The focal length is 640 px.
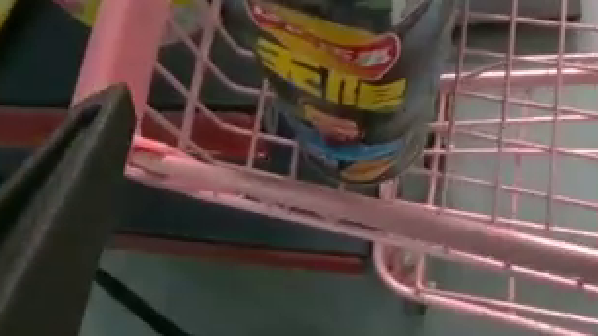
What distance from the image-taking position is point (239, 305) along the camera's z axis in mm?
958

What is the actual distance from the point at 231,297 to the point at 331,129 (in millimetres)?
766

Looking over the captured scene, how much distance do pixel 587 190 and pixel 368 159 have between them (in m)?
0.711

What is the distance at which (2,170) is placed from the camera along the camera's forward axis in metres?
1.028

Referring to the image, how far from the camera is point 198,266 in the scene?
0.986 meters

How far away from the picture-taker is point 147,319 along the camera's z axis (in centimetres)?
87.1

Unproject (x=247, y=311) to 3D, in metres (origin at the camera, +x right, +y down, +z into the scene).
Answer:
(-0.071, 0.208, 0.953)

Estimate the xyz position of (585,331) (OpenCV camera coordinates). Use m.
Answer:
(0.363, 0.206, 0.808)

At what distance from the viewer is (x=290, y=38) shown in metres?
0.167

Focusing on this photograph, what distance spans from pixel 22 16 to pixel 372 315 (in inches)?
23.19

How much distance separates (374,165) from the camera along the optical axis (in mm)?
266

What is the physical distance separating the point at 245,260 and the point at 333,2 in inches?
30.81

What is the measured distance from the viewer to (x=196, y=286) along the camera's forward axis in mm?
981

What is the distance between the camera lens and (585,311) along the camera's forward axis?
0.808m

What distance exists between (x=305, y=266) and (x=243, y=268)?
0.446ft

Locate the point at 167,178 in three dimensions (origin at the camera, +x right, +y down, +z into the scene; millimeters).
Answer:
(-43, 3, 218)

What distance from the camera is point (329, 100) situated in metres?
0.203
